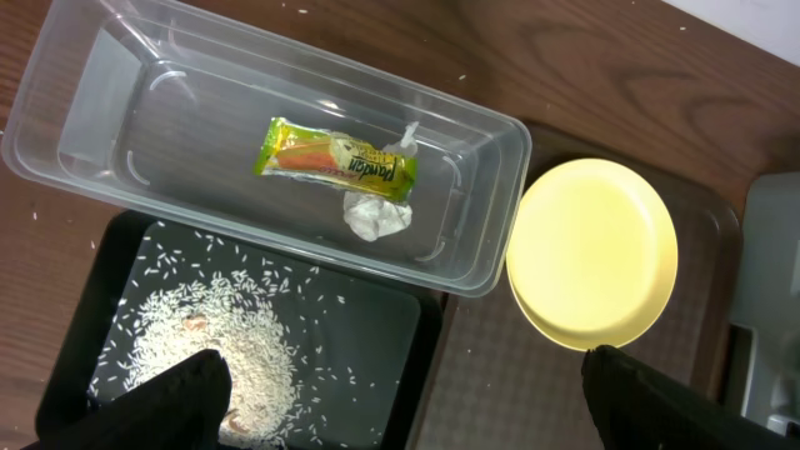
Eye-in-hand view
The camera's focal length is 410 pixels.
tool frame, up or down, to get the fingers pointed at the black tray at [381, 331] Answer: Move the gripper down.
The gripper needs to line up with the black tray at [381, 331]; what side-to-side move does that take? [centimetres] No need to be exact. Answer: It's 2 centimetres left.
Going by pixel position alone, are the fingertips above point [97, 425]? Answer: Yes.
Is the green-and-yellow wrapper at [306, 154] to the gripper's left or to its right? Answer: My answer: left.
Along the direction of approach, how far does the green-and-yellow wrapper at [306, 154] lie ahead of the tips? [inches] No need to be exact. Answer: 10 inches from the fingertips.
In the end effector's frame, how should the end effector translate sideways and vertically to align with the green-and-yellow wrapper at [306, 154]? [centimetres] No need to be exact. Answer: Go 8 centimetres left and 2 centimetres down.
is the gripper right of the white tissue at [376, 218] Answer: Yes.
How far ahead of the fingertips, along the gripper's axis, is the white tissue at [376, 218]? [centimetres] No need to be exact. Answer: 24 centimetres forward.
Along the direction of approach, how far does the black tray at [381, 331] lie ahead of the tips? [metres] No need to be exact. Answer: Something like 0.22 metres.
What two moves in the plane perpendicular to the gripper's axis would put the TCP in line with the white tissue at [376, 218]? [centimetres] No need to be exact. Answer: Go 2 centimetres left and 7 centimetres down.
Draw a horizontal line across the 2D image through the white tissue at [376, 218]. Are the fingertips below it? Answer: Yes.
